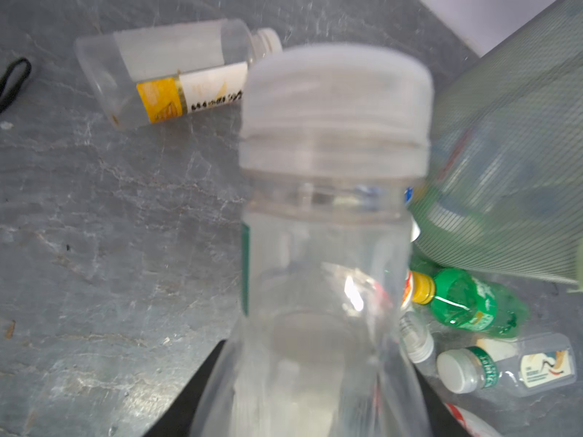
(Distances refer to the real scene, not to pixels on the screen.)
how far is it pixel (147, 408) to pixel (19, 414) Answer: Looks like 7.7 centimeters.
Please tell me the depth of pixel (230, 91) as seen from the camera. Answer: 20.9 centimeters, roughly.
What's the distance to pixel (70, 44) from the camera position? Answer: 20.7 centimeters.
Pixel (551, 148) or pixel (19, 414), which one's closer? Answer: Pixel (551, 148) is the nearer one.
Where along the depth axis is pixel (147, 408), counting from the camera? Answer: Somewhere near 19.9 centimeters.
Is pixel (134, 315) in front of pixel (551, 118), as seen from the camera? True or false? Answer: false
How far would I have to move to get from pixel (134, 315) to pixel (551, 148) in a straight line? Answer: approx 31.9 centimeters
